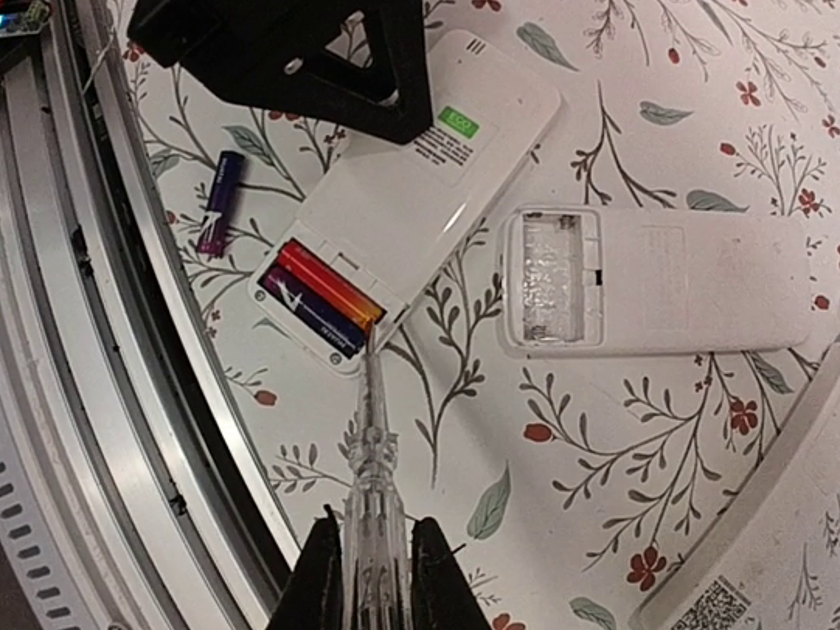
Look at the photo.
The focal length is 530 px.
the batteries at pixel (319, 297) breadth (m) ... 0.022
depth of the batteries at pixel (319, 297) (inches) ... 7.4
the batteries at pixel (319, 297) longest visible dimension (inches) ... 1.7
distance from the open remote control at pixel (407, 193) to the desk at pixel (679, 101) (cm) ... 13.2
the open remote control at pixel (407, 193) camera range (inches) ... 7.4
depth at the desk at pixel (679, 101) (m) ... 0.199
